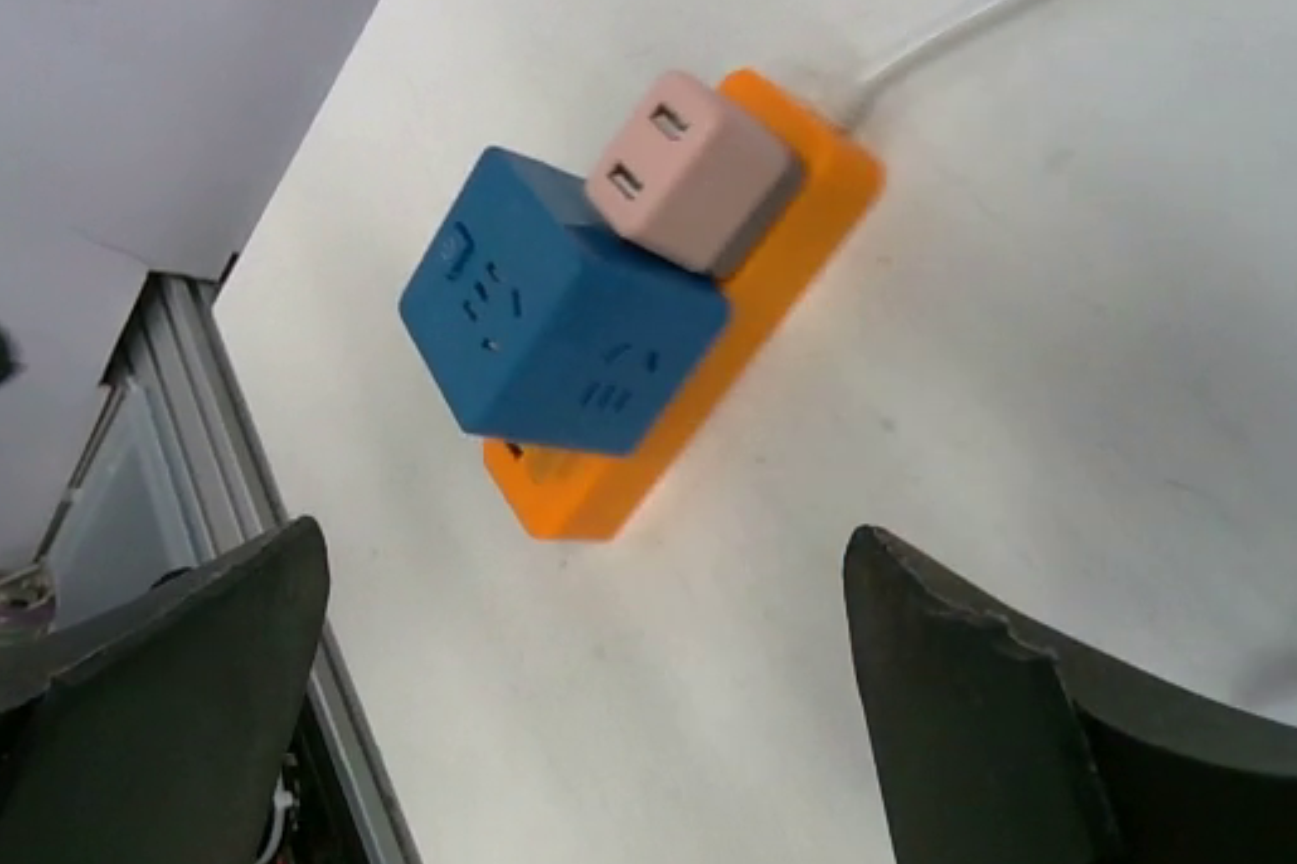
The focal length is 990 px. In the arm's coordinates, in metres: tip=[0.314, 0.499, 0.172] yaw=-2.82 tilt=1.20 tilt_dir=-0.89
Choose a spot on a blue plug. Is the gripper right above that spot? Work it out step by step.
Blue plug: at (565, 321)
Where the gripper would land: (978, 578)
Gap right in the image ≈ -0.064 m
Gap up in the image ≈ 0.061 m
Image right, in the arm's axes = (cos(yaw), sin(yaw)) = (cos(-2.82), sin(-2.82)) = (-0.949, -0.316)
Image up, in the arm's axes = (-sin(yaw), cos(yaw)) = (0.316, -0.949)
Move = gap right × image right + gap up × image up = -0.064 × (-0.949, -0.316) + 0.061 × (0.316, -0.949) = (0.080, -0.038) m
New position = tip + move = (0.314, 0.499) + (0.080, -0.038) = (0.394, 0.461) m
Distance to move = √(0.080² + (-0.038)²) = 0.089 m
Lined up (within 0.02 m)? 0.089 ≥ 0.02, so no
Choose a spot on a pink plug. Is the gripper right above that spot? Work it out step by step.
Pink plug: at (688, 167)
Where the gripper would land: (978, 578)
Gap right in the image ≈ -0.032 m
Gap up in the image ≈ 0.096 m
Image right, in the arm's axes = (cos(yaw), sin(yaw)) = (cos(-2.82), sin(-2.82)) = (-0.949, -0.316)
Image up, in the arm's axes = (-sin(yaw), cos(yaw)) = (0.316, -0.949)
Move = gap right × image right + gap up × image up = -0.032 × (-0.949, -0.316) + 0.096 × (0.316, -0.949) = (0.061, -0.081) m
New position = tip + move = (0.314, 0.499) + (0.061, -0.081) = (0.375, 0.418) m
Distance to move = √(0.061² + (-0.081)²) = 0.101 m
Lined up (within 0.02 m)? 0.101 ≥ 0.02, so no
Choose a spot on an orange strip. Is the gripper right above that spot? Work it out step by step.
Orange strip: at (807, 222)
Where the gripper would land: (978, 578)
Gap right in the image ≈ -0.031 m
Gap up in the image ≈ 0.098 m
Image right, in the arm's axes = (cos(yaw), sin(yaw)) = (cos(-2.82), sin(-2.82)) = (-0.949, -0.316)
Image up, in the arm's axes = (-sin(yaw), cos(yaw)) = (0.316, -0.949)
Move = gap right × image right + gap up × image up = -0.031 × (-0.949, -0.316) + 0.098 × (0.316, -0.949) = (0.060, -0.083) m
New position = tip + move = (0.314, 0.499) + (0.060, -0.083) = (0.374, 0.416) m
Distance to move = √(0.060² + (-0.083)²) = 0.102 m
Lined up (within 0.02 m)? 0.102 ≥ 0.02, so no
